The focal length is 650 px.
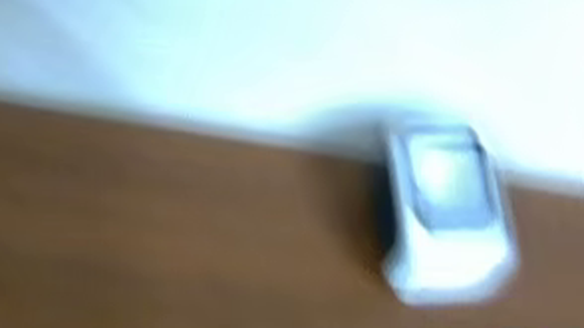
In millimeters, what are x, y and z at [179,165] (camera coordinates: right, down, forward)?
(-102, 2, 573)

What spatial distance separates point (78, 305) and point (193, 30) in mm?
235

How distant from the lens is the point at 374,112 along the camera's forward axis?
61.2 centimetres

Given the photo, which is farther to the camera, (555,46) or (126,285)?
(555,46)

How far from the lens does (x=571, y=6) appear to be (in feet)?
1.708

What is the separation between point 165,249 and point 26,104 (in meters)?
0.189

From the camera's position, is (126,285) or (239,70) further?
(239,70)

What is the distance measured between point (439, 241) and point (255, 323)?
157 mm

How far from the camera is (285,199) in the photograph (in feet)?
1.924

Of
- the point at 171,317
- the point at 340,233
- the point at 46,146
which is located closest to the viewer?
the point at 171,317

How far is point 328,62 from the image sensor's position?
0.557m

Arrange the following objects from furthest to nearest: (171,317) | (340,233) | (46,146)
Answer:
(340,233)
(46,146)
(171,317)

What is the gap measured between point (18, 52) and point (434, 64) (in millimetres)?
352

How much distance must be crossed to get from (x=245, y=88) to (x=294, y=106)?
0.170ft

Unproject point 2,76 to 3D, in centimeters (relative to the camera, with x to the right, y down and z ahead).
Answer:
(-26.2, -7.9, 54.9)

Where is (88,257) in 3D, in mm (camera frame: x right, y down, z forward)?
(-162, 75, 496)

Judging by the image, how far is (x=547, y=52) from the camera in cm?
55.9

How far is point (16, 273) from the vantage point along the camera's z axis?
1.542ft

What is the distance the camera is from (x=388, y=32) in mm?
533

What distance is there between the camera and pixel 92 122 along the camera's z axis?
1.865 ft

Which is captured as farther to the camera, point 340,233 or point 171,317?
point 340,233

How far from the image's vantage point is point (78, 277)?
0.484 metres

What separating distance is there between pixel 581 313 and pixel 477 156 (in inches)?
6.78
